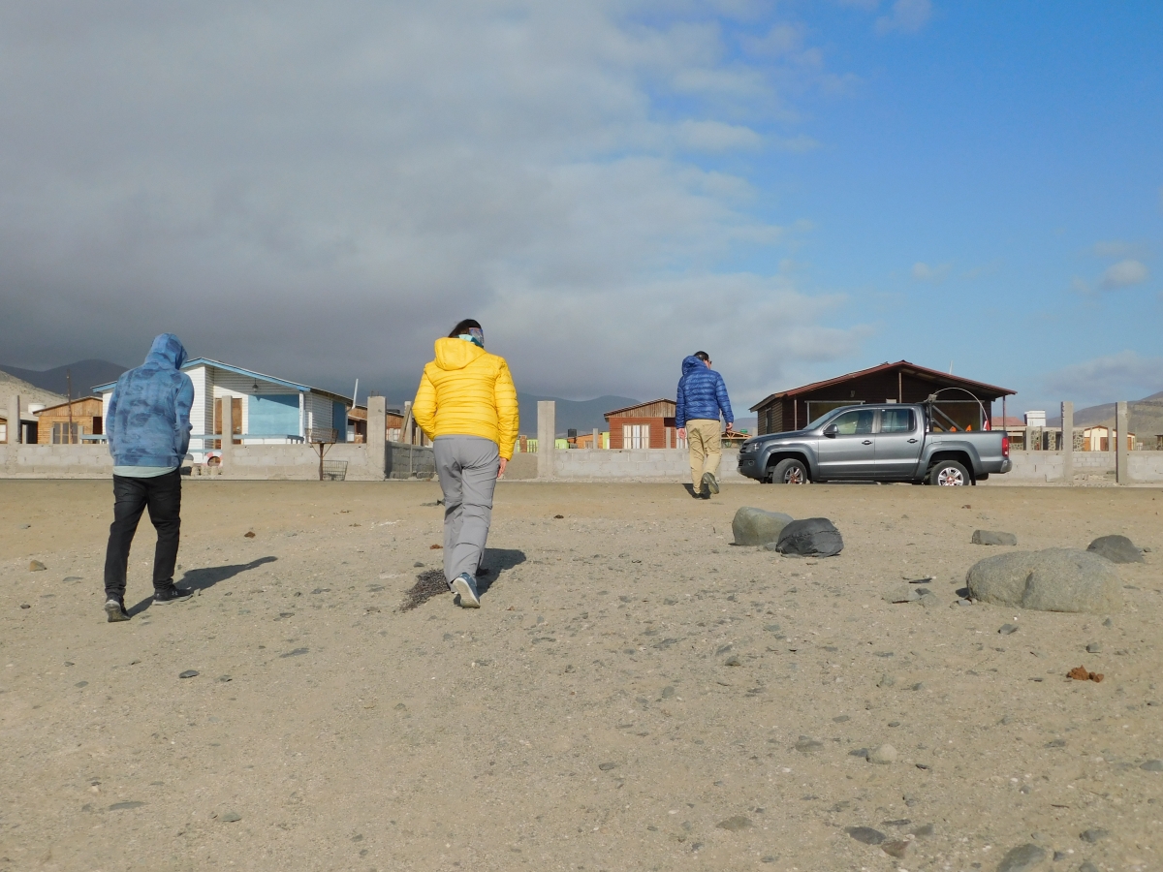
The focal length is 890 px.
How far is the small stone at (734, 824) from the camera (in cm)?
309.8
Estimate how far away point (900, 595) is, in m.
5.629
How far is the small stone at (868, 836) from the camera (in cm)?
295.9
